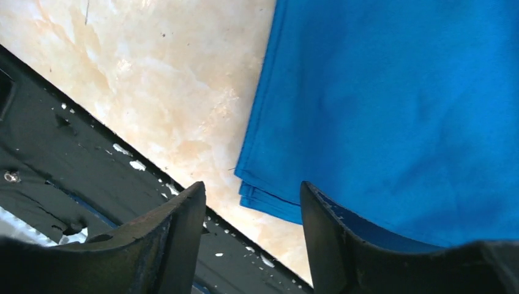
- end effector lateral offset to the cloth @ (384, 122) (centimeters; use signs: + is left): -8
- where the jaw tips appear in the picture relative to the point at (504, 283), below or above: above
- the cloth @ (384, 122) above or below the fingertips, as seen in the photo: above
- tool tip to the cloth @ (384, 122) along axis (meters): 0.04
